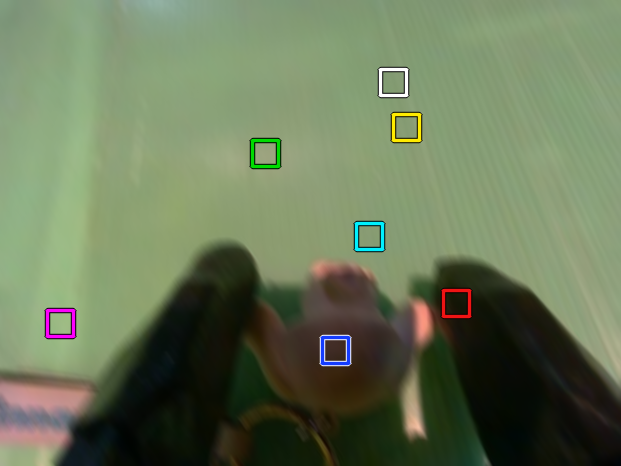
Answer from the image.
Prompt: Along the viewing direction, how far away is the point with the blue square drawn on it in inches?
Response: Looks like 3.5 inches.

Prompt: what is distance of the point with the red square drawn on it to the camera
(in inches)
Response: About 3.4 inches.

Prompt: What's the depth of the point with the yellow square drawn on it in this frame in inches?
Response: 5.5 inches, roughly.

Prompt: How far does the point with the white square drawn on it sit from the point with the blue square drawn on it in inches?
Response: It's about 4.2 inches.

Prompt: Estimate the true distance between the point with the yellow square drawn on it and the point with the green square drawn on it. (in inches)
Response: I'd say 2.0 inches.

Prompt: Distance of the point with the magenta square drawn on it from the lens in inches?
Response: It's 4.5 inches away.

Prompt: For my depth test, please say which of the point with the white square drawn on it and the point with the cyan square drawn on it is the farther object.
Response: The point with the white square drawn on it is more distant.

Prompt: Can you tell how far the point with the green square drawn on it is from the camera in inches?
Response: Its depth is about 5.4 inches.

